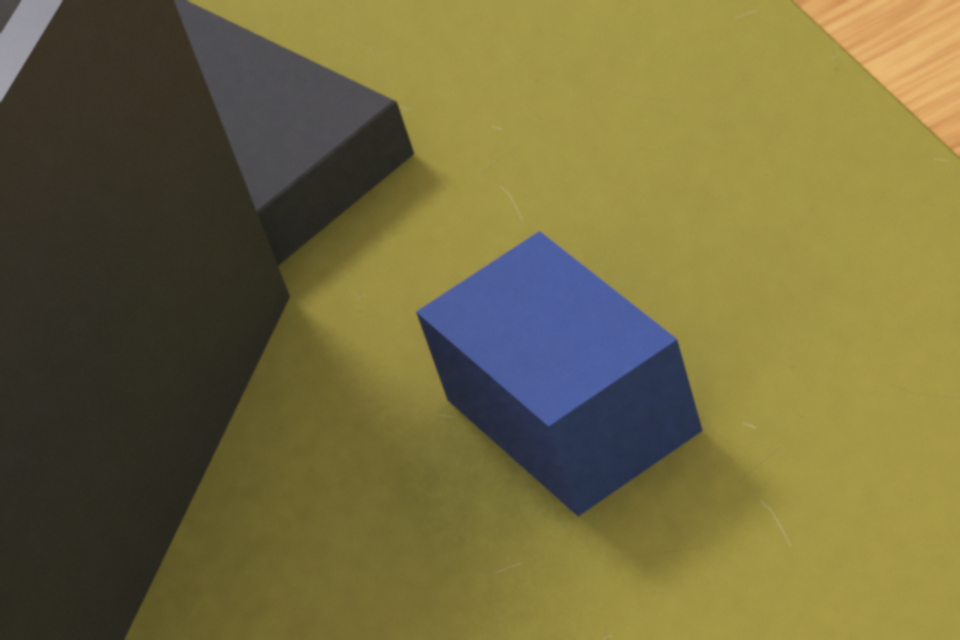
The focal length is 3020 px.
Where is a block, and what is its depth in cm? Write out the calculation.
Position in the image: (561, 372)
Opposite edges: (463, 281), (661, 458)
Span in the image = √((661 − 463)² + (458 − 281)²) = 266 px
True span ≈ 8.4 cm
Distance from the camera = focal length × true span ÷ span in the image = 3020 × 8.4 ÷ 266 = 95.4 cm
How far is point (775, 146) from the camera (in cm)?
101.0
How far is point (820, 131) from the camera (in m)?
1.010
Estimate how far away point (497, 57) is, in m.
1.083
